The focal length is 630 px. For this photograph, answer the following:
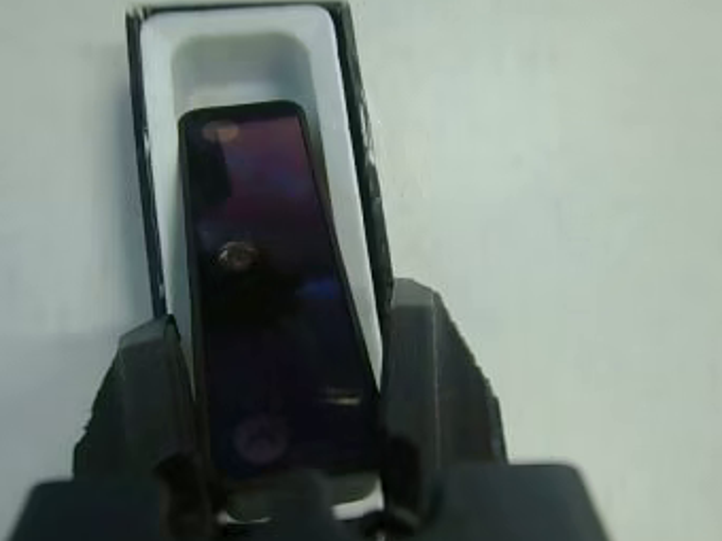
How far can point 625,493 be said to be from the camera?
0.153 metres

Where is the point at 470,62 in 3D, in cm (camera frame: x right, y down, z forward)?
(2.9, -5.5, 17.6)

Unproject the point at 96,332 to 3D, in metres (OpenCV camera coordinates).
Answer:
(-0.059, 0.014, 0.137)

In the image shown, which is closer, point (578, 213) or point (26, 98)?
point (26, 98)

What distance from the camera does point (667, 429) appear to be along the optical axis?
0.159 metres

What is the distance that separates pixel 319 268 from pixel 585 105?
10.3cm

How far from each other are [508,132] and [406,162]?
30mm

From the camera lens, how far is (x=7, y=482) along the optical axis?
4.92 inches

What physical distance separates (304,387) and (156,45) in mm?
79

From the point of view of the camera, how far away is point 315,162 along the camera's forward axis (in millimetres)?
127

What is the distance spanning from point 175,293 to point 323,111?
0.051 metres

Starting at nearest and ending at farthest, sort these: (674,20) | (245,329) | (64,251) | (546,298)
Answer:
(245,329), (64,251), (546,298), (674,20)

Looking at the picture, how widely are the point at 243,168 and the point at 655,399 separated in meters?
0.116

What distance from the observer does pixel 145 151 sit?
0.417 ft

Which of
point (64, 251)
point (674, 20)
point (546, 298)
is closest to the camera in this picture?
point (64, 251)

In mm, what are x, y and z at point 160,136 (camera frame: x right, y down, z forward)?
(-40, -27, 127)

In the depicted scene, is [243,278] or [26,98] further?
[26,98]

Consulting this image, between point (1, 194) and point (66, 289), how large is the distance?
2.7 centimetres

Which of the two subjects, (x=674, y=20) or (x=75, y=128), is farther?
(x=674, y=20)

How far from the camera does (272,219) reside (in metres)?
0.119

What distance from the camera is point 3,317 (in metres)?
0.134

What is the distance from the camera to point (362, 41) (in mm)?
171

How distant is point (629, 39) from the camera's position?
0.189m
